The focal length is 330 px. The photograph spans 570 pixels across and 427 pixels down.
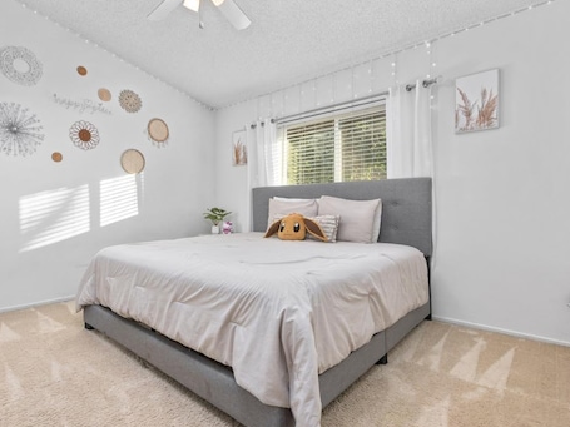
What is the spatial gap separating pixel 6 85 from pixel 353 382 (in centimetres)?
373

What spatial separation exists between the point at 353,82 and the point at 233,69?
4.29 feet

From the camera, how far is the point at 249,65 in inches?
138

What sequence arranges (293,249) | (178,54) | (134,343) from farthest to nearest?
(178,54)
(293,249)
(134,343)

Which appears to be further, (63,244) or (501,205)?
(63,244)

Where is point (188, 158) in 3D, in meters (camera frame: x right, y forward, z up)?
(-1.33, 4.35, 0.75)

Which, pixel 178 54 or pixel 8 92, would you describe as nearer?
pixel 8 92

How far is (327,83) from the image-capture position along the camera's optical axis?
140 inches

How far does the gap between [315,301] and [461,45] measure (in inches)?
99.7

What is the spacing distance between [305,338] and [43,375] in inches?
64.4

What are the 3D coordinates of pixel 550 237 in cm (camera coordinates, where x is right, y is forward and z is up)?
(179, 251, -16)

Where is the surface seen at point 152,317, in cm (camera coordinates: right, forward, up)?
(-75, 179, -58)

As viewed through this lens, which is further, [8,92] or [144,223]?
[144,223]

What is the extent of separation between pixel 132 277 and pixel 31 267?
1808mm

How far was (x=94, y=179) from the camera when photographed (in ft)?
11.1

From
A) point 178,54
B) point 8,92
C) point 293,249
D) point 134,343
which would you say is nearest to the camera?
point 134,343

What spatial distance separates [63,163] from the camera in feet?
10.4

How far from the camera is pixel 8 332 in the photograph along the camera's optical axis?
2.33 meters

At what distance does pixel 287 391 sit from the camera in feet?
4.10

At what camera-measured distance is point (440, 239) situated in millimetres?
2904

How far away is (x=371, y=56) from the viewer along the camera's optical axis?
3188 millimetres

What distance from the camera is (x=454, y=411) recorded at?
1664 millimetres

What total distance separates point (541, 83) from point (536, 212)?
0.89 m
